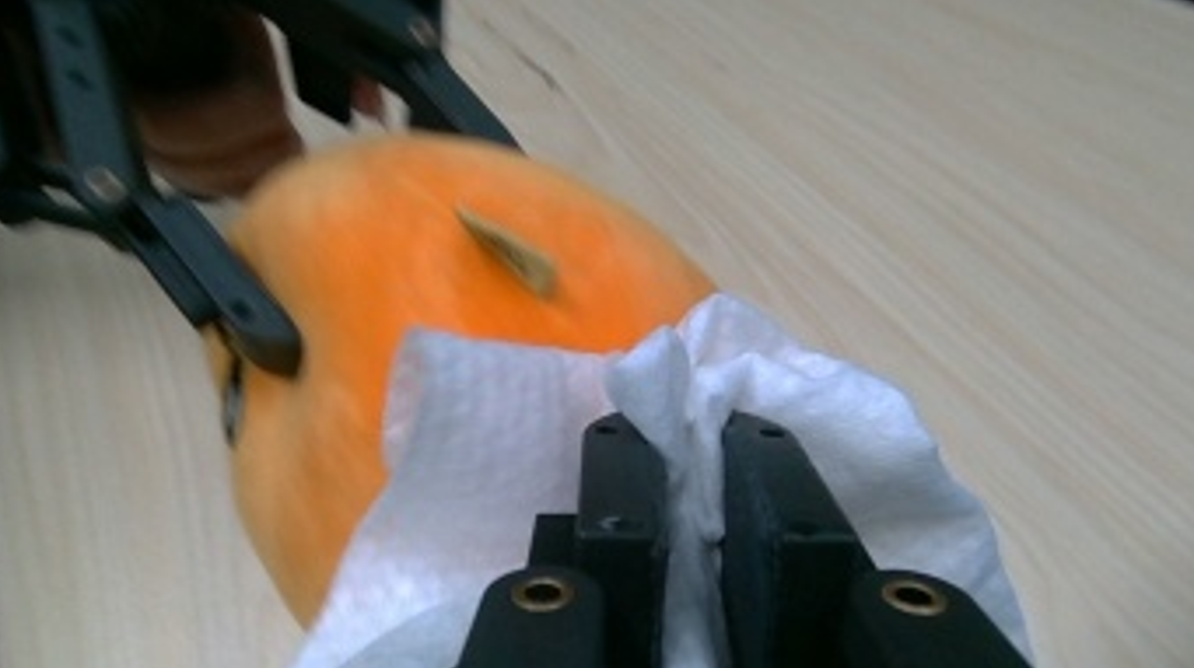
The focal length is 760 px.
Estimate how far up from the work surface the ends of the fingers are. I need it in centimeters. 10.0
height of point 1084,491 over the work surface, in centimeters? 0.0
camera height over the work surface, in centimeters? 19.2
